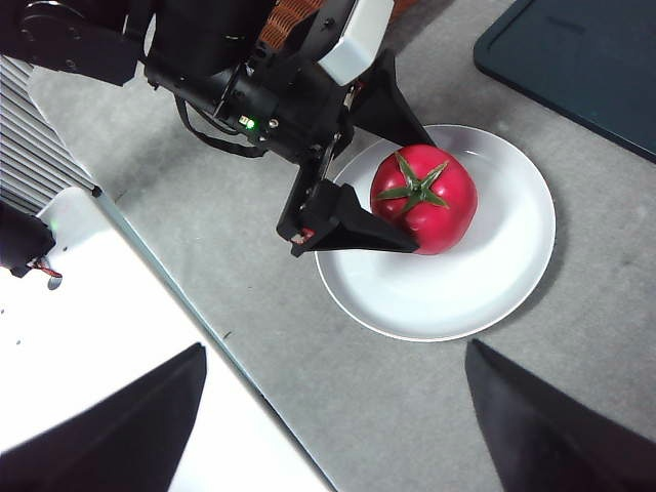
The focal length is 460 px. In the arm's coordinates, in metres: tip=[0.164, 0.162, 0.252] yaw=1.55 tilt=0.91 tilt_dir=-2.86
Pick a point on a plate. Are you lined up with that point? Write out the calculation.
Plate: at (493, 277)
Where the gripper would land if lowered straight down: (452, 436)
Error right in the image ≈ 0.042 m
Error up in the image ≈ 0.108 m
Image right, in the arm's axes = (cos(yaw), sin(yaw)) = (cos(1.55), sin(1.55)) = (0.021, 1.000)
Image up, in the arm's axes = (-sin(yaw), cos(yaw)) = (-1.000, 0.021)
Move = error right * image right + error up * image up = 0.042 * (0.021, 1.000) + 0.108 * (-1.000, 0.021) = (-0.107, 0.044) m
Goal = tip + move = (0.164, 0.162) + (-0.107, 0.044) = (0.057, 0.206) m
Length of the move = sqrt((-0.107)^2 + 0.044^2) = 0.116 m
Lined up (within 0.02 m)? 0.116 >= 0.02, so no
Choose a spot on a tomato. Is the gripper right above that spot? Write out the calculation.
Tomato: at (424, 200)
Where the gripper would land if lowered straight down: (452, 436)
Error right in the image ≈ 0.006 m, after correcting for the viewing angle (in raw pixels, the point is left of the landing spot)
Error up in the image ≈ 0.145 m
Image right, in the arm's axes = (cos(yaw), sin(yaw)) = (cos(1.55), sin(1.55)) = (0.021, 1.000)
Image up, in the arm's axes = (-sin(yaw), cos(yaw)) = (-1.000, 0.021)
Move = error right * image right + error up * image up = 0.006 * (0.021, 1.000) + 0.145 * (-1.000, 0.021) = (-0.145, 0.009) m
Goal = tip + move = (0.164, 0.162) + (-0.145, 0.009) = (0.019, 0.171) m
Length of the move = sqrt((-0.145)^2 + 0.009^2) = 0.145 m
Lined up (within 0.02 m)? 0.145 >= 0.02, so no
